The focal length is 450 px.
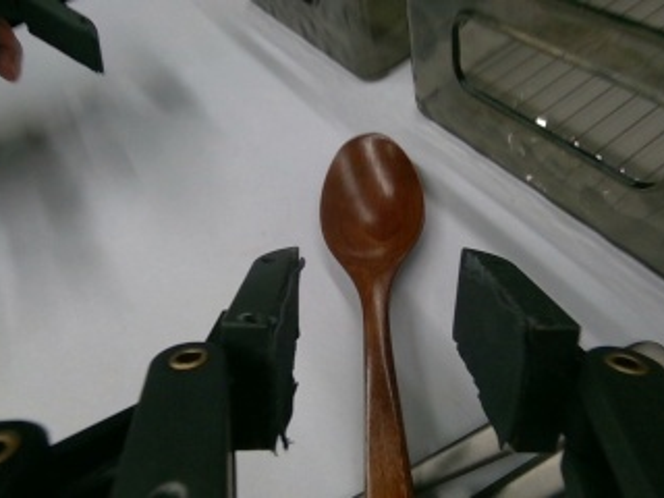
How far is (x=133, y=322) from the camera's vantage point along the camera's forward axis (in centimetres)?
19.1

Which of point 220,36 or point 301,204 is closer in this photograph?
point 301,204

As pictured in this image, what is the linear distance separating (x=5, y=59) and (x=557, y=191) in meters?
0.265

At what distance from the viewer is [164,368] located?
0.210 ft

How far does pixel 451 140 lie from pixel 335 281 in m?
0.084

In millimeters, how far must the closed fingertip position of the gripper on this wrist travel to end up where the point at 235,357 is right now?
50

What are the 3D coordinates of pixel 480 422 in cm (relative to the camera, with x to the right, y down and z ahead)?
(4.5, 5.3, 13.7)

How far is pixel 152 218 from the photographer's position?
8.78 inches

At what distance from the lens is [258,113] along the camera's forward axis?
248 mm

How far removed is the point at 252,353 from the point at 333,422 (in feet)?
0.293

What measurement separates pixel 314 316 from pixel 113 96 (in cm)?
22.5

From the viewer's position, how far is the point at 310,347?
6.49 inches

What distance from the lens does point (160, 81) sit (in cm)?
29.3

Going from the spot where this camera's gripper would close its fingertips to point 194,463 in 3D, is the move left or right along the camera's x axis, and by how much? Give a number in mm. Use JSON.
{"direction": "left", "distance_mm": 24}

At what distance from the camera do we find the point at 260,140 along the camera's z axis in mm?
235

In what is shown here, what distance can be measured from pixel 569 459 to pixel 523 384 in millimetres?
13

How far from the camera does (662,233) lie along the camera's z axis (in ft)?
0.441

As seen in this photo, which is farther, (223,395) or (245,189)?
(245,189)

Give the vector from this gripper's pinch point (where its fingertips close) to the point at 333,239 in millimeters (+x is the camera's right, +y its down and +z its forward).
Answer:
(-9, -10, 60)

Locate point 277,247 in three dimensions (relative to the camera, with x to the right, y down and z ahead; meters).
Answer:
(-0.024, 0.000, 0.194)

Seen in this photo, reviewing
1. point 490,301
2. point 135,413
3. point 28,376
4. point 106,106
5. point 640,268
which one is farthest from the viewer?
point 106,106

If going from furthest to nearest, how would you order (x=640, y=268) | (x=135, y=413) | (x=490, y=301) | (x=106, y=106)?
(x=106, y=106) > (x=640, y=268) > (x=490, y=301) > (x=135, y=413)

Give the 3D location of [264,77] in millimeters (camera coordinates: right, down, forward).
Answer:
(-40, -101, 266)

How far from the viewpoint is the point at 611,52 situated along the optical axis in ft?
0.370

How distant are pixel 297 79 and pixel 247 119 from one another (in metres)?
0.038

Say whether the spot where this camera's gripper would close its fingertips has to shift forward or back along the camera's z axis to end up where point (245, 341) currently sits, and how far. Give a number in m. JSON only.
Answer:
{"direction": "back", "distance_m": 0.043}
